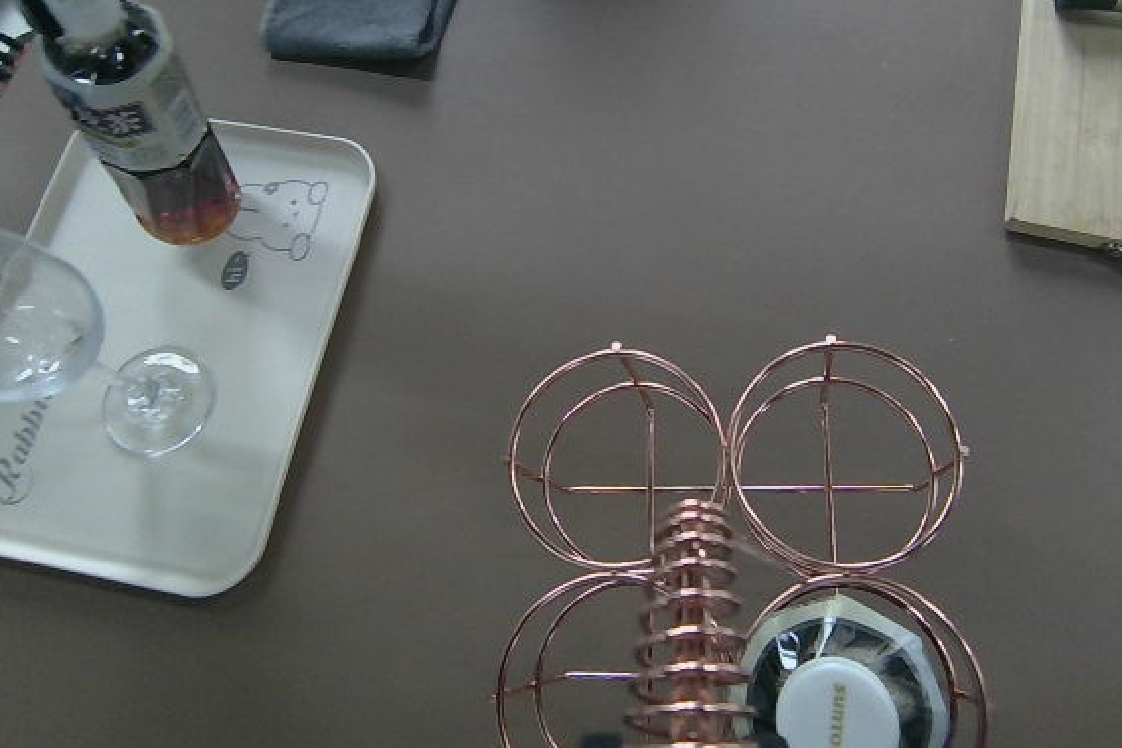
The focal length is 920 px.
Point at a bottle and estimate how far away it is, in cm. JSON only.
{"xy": [119, 79], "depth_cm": 43.8}
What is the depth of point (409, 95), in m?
0.648
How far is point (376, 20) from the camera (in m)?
0.658
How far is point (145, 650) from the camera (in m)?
0.517
